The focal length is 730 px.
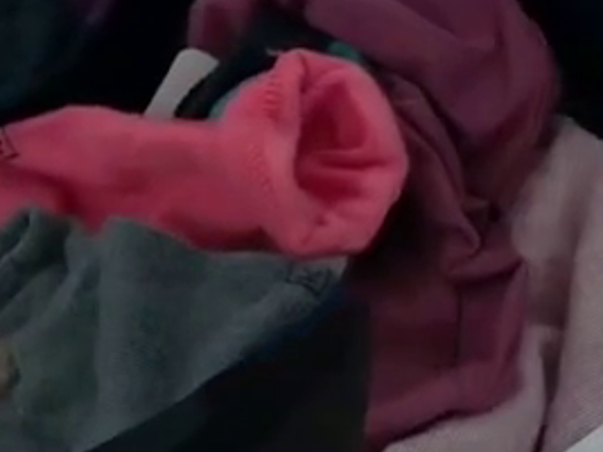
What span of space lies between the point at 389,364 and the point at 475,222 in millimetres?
51

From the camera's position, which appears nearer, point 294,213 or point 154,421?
point 154,421

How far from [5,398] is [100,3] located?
0.129 metres

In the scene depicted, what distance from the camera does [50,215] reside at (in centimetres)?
22.7

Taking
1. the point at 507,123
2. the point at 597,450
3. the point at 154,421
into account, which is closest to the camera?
the point at 154,421

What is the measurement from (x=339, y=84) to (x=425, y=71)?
0.025 m

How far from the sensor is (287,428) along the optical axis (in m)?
0.074

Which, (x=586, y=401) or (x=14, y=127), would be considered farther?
(x=14, y=127)

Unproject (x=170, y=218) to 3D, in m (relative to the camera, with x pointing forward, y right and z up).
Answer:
(0.222, -0.036, 0.003)

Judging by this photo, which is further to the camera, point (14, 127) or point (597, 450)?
point (14, 127)

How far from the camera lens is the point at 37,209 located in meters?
0.227

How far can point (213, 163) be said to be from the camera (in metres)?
0.208

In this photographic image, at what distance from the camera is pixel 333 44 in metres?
0.213

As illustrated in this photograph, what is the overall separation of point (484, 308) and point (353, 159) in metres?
0.054

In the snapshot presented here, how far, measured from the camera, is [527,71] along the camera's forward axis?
21.1 cm

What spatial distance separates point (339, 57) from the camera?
21.0 cm

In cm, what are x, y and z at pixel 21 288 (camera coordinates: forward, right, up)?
(22.2, -7.5, -1.7)

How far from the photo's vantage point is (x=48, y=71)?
0.839ft

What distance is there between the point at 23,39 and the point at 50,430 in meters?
0.127

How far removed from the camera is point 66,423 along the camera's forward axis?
0.205 meters

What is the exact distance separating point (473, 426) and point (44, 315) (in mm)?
117

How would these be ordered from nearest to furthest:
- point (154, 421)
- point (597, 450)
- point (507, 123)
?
point (154, 421)
point (597, 450)
point (507, 123)

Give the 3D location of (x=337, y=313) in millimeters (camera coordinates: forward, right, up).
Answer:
(100, 5, -12)
